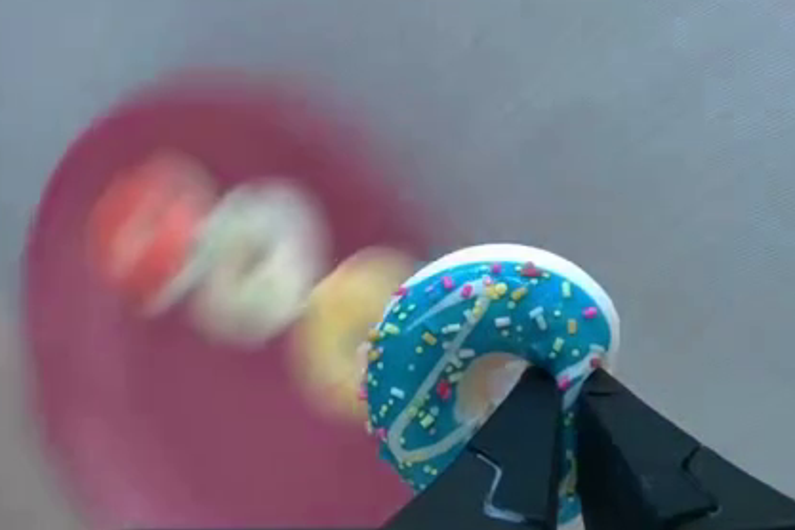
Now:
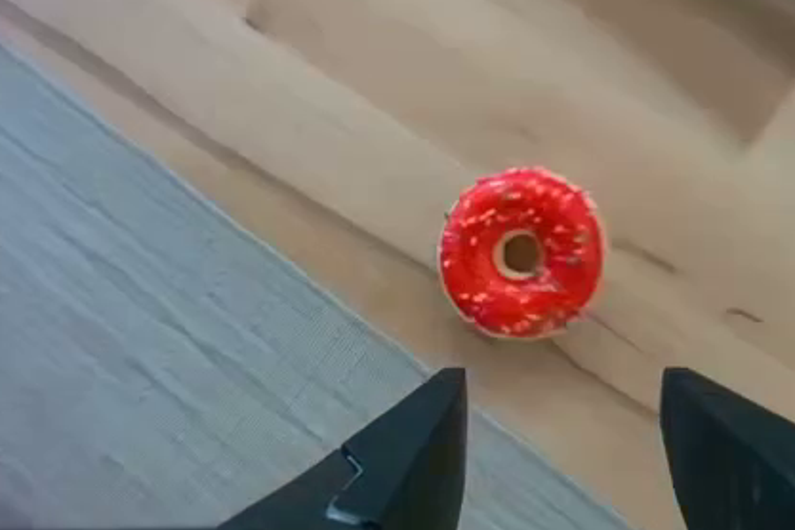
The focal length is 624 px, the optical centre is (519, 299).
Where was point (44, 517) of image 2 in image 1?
[452, 173]
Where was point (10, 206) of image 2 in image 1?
out of view
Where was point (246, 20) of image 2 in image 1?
out of view
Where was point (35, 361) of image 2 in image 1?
out of view
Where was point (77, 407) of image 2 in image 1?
[524, 57]
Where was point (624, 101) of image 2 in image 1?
out of view
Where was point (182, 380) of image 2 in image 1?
[664, 49]
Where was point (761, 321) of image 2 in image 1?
out of view
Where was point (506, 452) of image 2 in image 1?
out of view
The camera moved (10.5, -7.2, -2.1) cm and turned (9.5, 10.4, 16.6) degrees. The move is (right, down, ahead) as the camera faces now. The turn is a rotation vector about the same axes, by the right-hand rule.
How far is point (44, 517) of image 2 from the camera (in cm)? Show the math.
Same point in image 1: (452, 173)
Lens distortion: small
With the camera's turn undone = (452, 173) rotated by (-9.5, -10.4, -16.6) degrees = (318, 315)
Shift in x = 318 - 44 = 274 px
Pixels from centre = 318 - 519 = -201 px
Depth = (focal length × move right - pixels from centre × move ahead) / shift = (624 × 10.5 - (-201) × (-2.1)) / 274 = (6552 - 422.1) / 274 = 6129.9 / 274 = 22.4 cm
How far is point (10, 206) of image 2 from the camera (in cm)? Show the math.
Same point in image 1: out of view, so can't triangulate
Depth by eye ≈ 21.7 cm
